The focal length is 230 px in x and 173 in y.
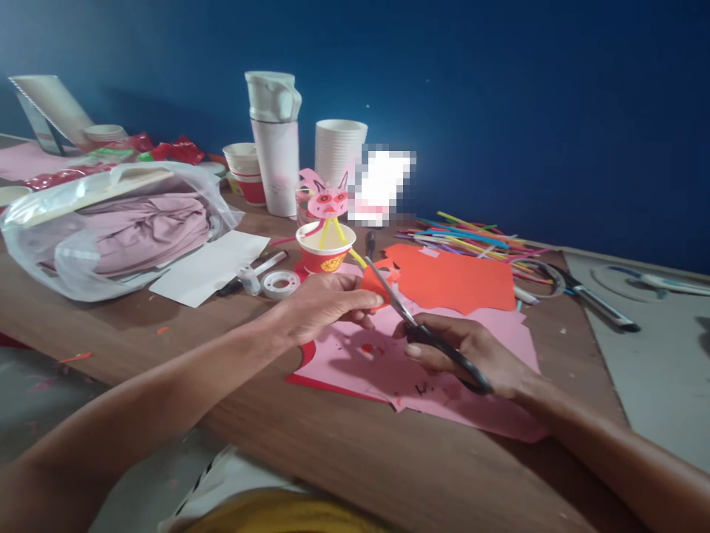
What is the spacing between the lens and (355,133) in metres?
0.34

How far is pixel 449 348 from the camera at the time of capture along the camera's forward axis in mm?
195

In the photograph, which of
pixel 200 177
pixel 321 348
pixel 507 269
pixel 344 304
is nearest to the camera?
pixel 344 304

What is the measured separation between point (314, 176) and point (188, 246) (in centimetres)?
24.7

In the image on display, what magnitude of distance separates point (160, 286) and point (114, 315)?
66mm

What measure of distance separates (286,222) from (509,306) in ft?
1.28

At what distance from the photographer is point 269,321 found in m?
0.18

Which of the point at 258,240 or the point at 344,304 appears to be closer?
the point at 344,304

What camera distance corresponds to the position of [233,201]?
0.47 meters

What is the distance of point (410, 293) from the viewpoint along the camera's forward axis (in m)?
0.34

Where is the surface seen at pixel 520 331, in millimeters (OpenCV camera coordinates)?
(206, 109, 323)

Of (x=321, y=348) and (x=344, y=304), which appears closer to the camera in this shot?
(x=344, y=304)

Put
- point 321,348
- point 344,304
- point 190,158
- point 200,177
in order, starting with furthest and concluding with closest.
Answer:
point 190,158, point 200,177, point 321,348, point 344,304

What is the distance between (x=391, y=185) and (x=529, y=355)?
37.5 cm

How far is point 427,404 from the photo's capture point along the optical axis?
238 mm

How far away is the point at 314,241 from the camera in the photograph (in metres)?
0.32

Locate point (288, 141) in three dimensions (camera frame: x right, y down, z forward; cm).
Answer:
(-9.7, -23.7, 32.1)

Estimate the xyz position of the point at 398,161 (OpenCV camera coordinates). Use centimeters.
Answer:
(7.5, -24.8, 42.7)

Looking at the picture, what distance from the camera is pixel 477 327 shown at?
21.5 centimetres

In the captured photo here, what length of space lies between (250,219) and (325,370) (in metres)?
0.37

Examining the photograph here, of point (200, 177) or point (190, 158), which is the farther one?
point (190, 158)

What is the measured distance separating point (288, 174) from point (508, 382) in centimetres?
42.3

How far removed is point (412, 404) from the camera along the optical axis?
0.23 metres
